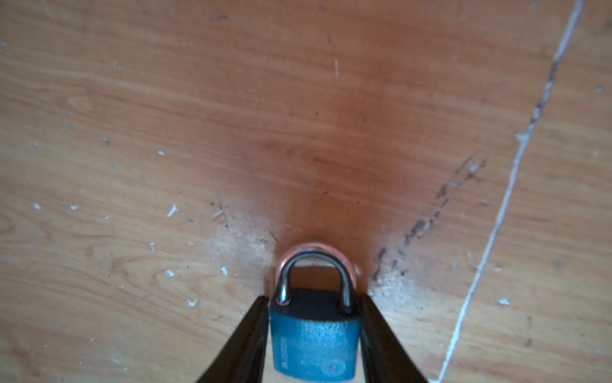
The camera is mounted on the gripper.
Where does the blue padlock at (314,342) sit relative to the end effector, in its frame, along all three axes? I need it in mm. right by 2, down by 2, back by 12
